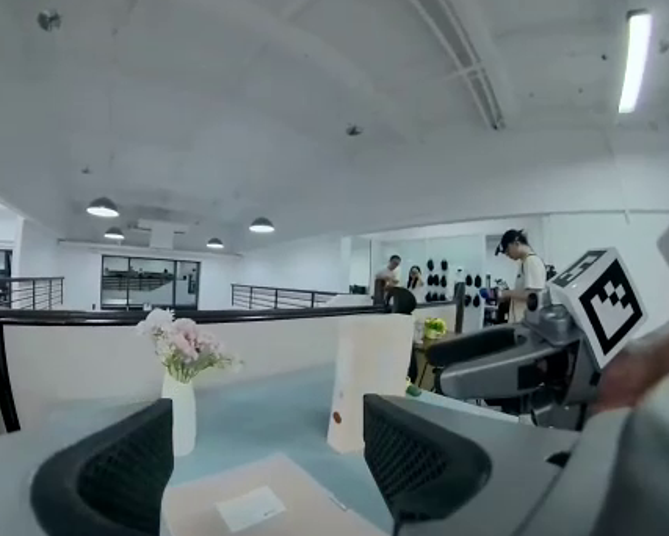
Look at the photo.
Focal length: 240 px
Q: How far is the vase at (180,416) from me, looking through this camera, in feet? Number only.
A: 1.1
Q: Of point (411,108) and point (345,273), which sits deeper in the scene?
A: point (345,273)
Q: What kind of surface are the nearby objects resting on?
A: A light blue tabletop
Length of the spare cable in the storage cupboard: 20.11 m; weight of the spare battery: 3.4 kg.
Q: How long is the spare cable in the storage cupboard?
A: The spare cable is 20.11 m long.
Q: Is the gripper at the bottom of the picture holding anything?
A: No, its jaws are open and nothing is gripped between them.
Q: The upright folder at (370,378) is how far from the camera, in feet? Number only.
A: 1.7
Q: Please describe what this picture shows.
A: Open dark gripper jaws face a light blue table with a white vase of pale flowers, a tall pale upright object and a flat pale item, while another gripper with a black-and-white marker is at the right and people stand in the background of a white-walled room.
